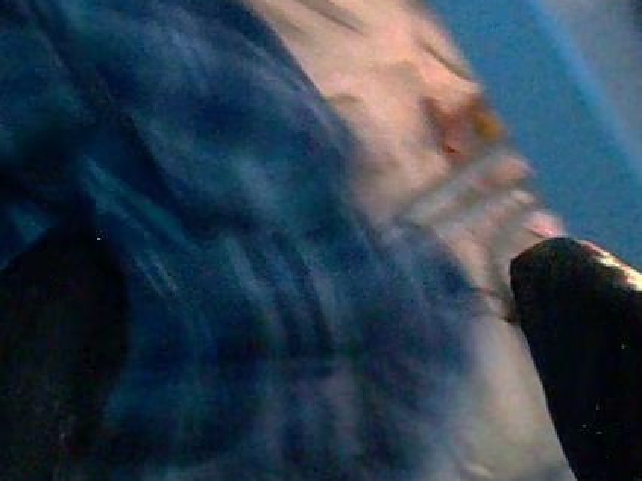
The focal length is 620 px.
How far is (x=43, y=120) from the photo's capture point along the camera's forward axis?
83 millimetres

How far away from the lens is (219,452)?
0.093m

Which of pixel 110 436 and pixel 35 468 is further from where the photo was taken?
pixel 110 436

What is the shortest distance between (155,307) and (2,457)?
35 mm

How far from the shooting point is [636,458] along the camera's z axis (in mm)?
74

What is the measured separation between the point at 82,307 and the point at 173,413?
0.026 meters

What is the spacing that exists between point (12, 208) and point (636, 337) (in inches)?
3.42

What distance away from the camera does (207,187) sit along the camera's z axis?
0.285 feet

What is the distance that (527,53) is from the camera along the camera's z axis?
10.98 inches

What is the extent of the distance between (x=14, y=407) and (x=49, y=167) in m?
0.036

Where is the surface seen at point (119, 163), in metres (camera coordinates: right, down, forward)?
(-0.029, -0.011, 0.084)

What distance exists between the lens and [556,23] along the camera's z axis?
0.270 m

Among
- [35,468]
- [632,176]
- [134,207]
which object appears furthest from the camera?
[632,176]

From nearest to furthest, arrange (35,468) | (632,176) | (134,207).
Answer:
(35,468) < (134,207) < (632,176)

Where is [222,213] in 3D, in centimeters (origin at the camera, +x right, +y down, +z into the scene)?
(-1.4, -0.4, 8.7)

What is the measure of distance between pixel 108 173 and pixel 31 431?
0.037 m

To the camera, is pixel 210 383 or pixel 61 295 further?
pixel 210 383

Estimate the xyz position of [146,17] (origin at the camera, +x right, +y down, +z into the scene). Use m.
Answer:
(-0.029, -0.037, 0.099)

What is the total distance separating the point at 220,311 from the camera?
92mm

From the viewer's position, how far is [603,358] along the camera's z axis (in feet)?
0.256

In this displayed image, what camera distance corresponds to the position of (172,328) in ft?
0.303

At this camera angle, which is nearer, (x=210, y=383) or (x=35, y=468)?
(x=35, y=468)
